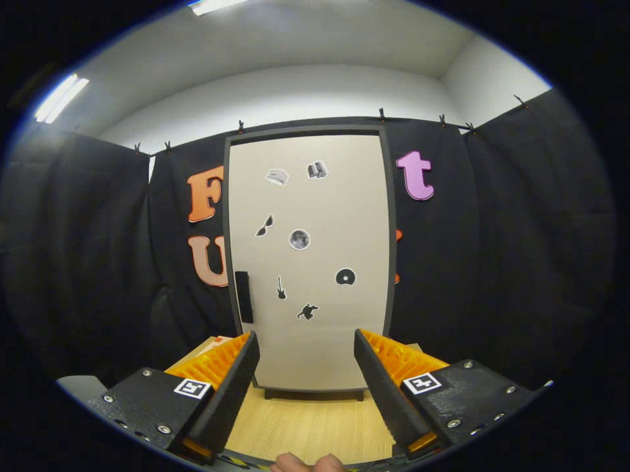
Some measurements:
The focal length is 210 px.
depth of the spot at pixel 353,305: 343 millimetres.
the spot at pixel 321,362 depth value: 356 millimetres.
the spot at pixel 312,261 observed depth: 345 millimetres.
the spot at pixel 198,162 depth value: 927 millimetres.
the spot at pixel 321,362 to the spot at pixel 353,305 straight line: 159 millimetres.
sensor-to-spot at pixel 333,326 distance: 348 millimetres.
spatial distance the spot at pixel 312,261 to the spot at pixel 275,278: 72 millimetres.
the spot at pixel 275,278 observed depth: 351 millimetres.
